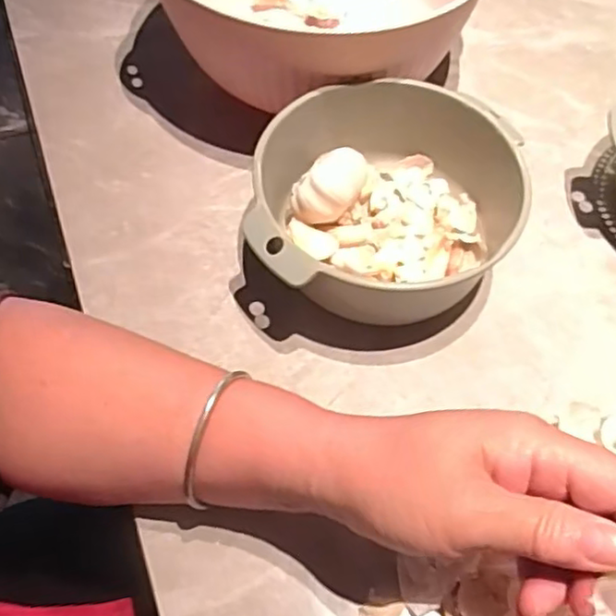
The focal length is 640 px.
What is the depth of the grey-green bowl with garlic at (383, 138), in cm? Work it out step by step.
Edges: (244, 212), (529, 212)
Physical span ~ 18.5 cm
Apparent span = 529 - 244 = 285 px
Distance = focal length * physical span / apparent span = 640 * 18.5 / 285 = 41.5 cm
